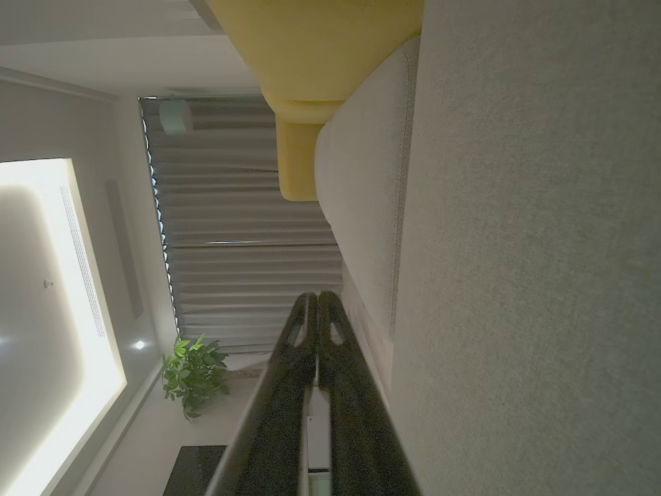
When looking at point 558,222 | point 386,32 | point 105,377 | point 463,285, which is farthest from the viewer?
point 105,377

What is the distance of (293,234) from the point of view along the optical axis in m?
3.900

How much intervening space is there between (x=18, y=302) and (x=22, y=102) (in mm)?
1445

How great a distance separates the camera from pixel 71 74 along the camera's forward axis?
226.5cm

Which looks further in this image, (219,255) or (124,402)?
(219,255)

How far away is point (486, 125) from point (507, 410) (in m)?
0.173

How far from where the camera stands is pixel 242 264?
3.944 meters

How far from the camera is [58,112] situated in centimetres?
268.0

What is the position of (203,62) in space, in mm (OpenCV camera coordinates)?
(-768, -1120, 2090)

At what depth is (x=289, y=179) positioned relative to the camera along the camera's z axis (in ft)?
9.428

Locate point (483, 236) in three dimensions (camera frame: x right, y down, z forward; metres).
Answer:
(0.097, -0.007, 0.221)

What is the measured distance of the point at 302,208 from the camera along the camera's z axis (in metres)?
3.827

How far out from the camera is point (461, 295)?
247 mm

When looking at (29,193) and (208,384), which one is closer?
(29,193)

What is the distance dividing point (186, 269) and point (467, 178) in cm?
407.9

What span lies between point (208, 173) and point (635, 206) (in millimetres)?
3878

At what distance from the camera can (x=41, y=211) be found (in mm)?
2592

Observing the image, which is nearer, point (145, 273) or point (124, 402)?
point (124, 402)

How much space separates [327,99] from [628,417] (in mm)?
1478

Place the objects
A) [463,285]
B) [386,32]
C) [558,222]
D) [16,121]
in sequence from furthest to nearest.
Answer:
[16,121] → [386,32] → [463,285] → [558,222]

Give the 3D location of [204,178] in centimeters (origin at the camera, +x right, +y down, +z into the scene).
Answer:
(-136.0, -74.2, 365.8)

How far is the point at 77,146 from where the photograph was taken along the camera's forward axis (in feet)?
9.481

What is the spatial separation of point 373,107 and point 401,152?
0.155 meters
